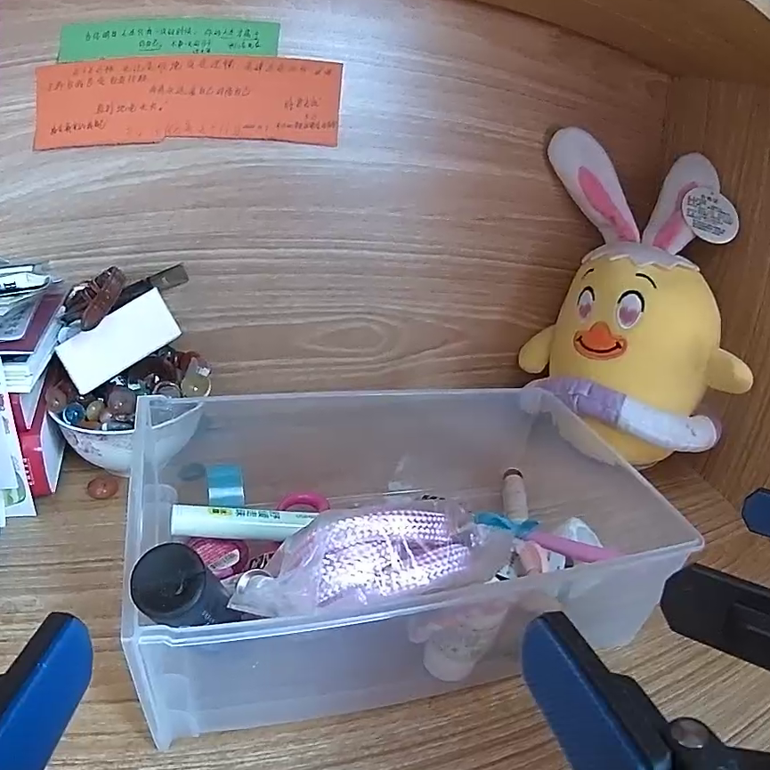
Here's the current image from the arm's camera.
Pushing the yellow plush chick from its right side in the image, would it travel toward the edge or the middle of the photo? the middle
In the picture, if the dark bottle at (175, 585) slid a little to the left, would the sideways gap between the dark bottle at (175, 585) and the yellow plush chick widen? yes
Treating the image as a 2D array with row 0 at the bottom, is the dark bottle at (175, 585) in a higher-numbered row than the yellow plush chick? no
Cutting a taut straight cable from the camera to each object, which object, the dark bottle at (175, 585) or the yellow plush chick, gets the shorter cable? the dark bottle
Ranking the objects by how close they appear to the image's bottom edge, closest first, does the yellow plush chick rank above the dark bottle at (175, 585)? no
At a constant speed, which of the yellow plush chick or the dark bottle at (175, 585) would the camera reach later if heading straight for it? the yellow plush chick
